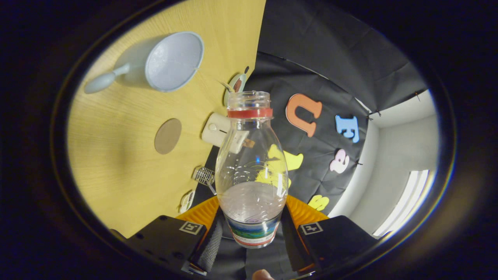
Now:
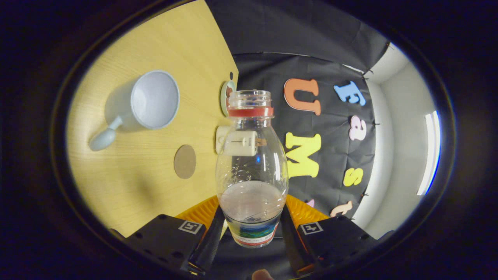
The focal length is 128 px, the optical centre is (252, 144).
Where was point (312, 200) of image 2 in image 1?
hidden
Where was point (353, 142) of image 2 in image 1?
[330, 172]
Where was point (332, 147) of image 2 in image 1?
[310, 171]
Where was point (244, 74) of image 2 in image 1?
[258, 73]
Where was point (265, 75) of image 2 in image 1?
[277, 81]
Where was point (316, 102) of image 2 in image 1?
[313, 124]
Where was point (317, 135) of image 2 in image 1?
[301, 155]
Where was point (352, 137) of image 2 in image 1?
[332, 168]
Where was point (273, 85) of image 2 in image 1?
[280, 94]
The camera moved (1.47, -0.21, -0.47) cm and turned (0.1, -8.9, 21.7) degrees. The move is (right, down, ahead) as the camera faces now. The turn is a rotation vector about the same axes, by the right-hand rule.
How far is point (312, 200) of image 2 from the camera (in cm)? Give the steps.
Same point in image 1: hidden, so can't triangulate
Estimated depth ≈ 86.8 cm
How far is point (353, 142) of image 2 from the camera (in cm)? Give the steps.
Same point in image 1: (330, 172)
Lens distortion: too large to triangulate
Estimated depth ≈ 87.2 cm
